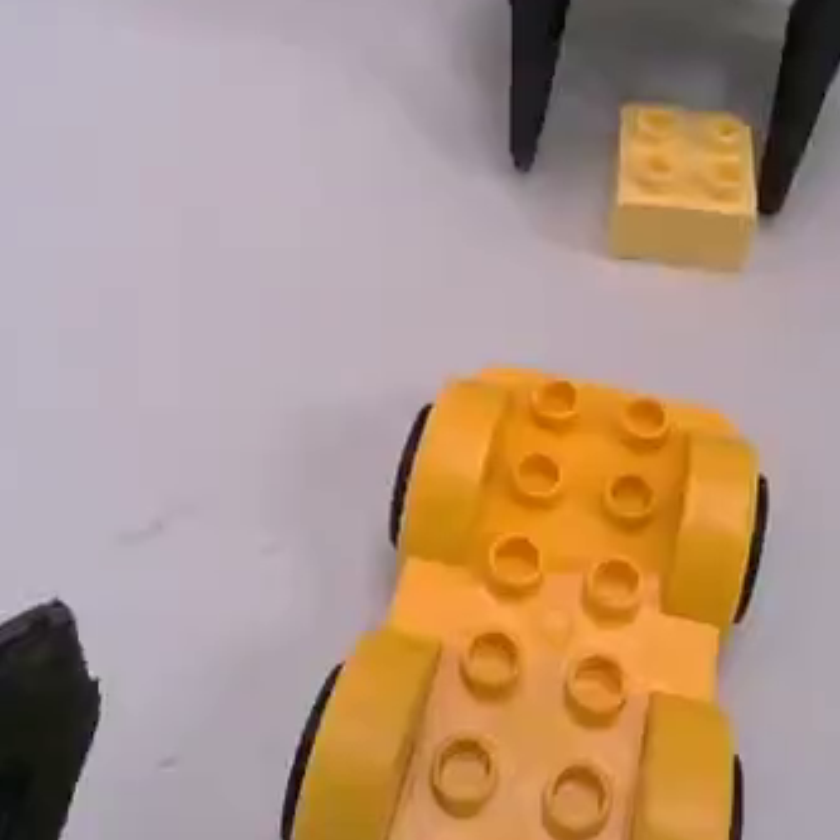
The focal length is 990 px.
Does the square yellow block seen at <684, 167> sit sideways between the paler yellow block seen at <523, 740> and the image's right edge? Yes.
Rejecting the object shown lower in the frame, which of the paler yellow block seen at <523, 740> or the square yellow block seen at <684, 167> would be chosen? The square yellow block.
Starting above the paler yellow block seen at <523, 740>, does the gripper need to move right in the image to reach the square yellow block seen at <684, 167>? Yes.
